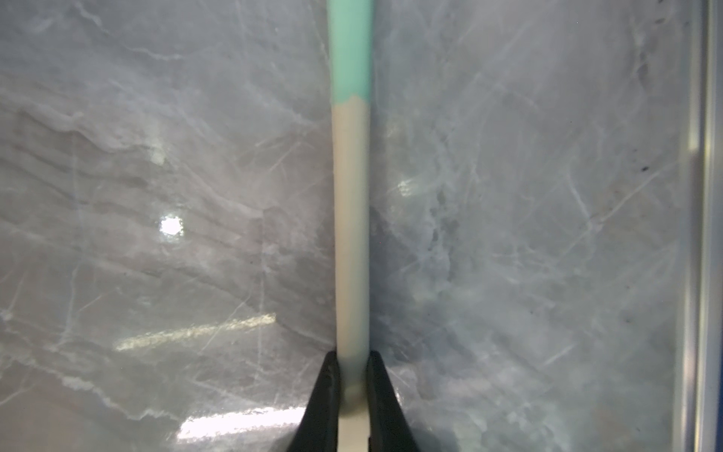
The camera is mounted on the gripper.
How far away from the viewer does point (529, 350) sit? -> 4.0 in
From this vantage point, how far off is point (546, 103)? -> 3.5 in
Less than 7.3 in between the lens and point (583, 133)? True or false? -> True
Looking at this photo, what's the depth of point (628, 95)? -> 3.5 in
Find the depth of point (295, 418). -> 4.0 in
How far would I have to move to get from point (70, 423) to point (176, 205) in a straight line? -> 3.6 in
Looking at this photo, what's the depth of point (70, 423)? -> 3.9 in
